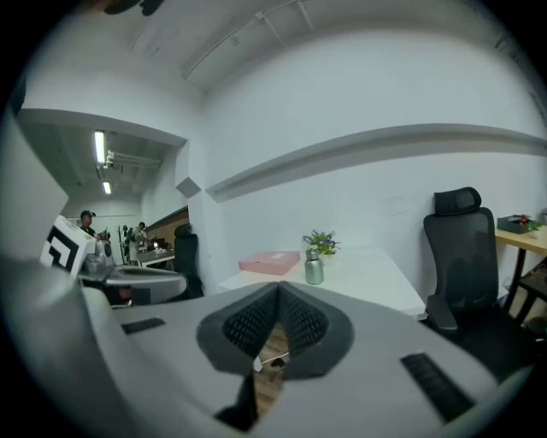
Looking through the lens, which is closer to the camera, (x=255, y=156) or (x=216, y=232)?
(x=255, y=156)

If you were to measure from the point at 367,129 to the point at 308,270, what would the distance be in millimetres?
837

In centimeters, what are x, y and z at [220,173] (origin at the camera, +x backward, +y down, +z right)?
(-116.6, -43.2, -56.2)

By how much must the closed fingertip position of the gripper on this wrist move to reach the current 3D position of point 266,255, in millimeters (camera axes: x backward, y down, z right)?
(-692, 190, -64)

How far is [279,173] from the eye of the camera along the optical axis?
1034 millimetres

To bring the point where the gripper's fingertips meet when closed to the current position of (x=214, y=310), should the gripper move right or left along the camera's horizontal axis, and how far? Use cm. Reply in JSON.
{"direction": "left", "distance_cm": 2.9}

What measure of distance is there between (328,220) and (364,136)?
0.607 m

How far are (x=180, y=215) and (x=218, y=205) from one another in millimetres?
1202

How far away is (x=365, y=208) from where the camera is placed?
2.471ft

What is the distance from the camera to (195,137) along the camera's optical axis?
1.229m

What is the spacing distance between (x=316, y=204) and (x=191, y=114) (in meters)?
1.941

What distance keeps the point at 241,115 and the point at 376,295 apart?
1.565 metres

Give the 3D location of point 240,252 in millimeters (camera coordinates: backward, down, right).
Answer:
(-1280, 369, -381)

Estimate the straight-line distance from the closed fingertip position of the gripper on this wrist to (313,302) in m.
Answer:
0.047

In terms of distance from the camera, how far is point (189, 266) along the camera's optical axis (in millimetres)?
1254

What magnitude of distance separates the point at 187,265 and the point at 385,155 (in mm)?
2094

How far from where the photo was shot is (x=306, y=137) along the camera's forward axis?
75.9 cm

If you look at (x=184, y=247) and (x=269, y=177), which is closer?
(x=269, y=177)

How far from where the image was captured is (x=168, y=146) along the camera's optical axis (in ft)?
6.878

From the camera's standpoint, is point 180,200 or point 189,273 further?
point 180,200

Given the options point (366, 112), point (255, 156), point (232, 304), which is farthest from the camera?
point (255, 156)

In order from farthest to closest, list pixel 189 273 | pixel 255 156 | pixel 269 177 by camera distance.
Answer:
pixel 189 273 > pixel 269 177 > pixel 255 156

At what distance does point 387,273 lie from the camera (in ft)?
1.288

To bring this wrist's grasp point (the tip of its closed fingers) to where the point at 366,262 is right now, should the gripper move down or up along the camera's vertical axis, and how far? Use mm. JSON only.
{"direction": "down", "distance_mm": 174}

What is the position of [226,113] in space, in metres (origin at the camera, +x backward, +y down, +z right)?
(-1.135, -1.143, -0.565)

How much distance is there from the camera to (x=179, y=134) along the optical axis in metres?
1.132

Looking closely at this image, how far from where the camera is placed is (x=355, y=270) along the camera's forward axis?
499mm
